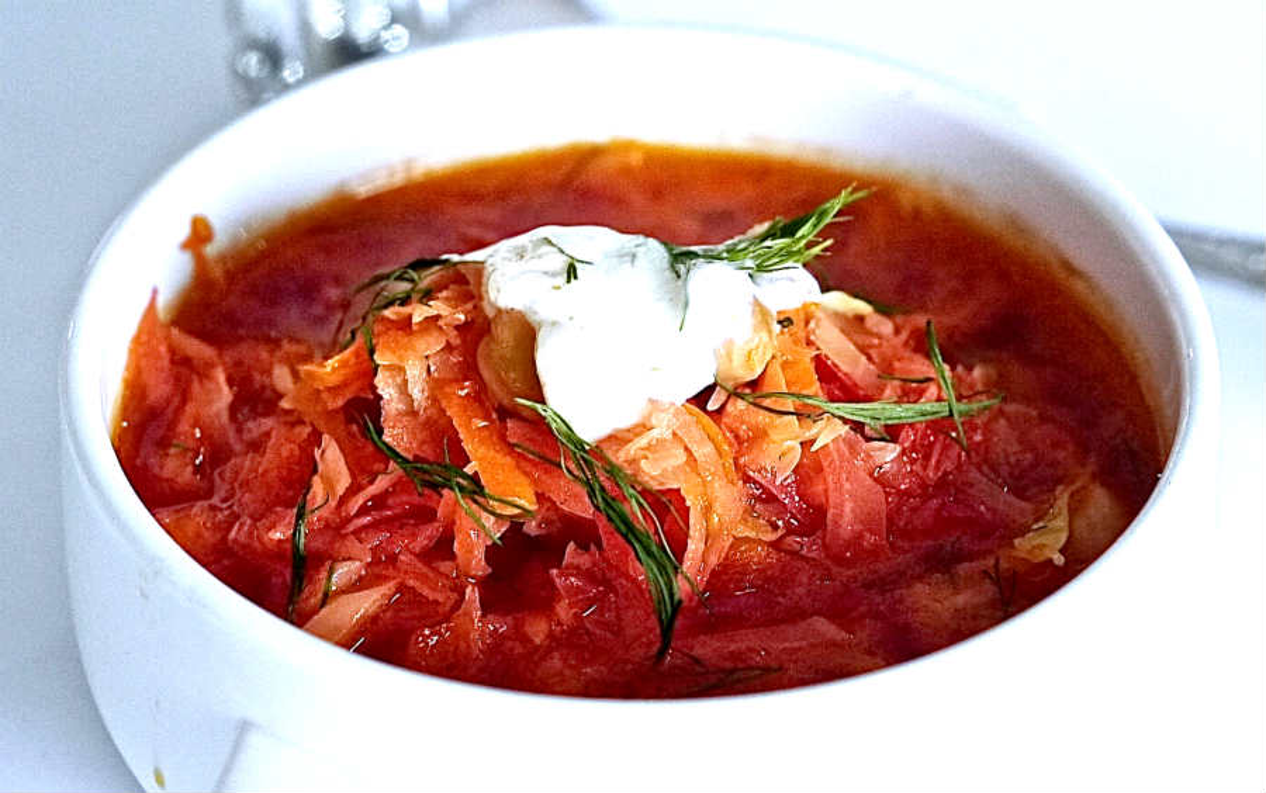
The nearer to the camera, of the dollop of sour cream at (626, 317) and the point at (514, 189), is the dollop of sour cream at (626, 317).
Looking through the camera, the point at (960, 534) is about 32.6 centimeters away.
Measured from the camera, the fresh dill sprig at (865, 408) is 32.3 centimeters away.
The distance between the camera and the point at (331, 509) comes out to 32.1 centimeters.
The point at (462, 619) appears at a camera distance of 31.1 centimeters.
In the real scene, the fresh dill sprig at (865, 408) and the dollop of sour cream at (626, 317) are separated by 3.3 centimeters, point to point.
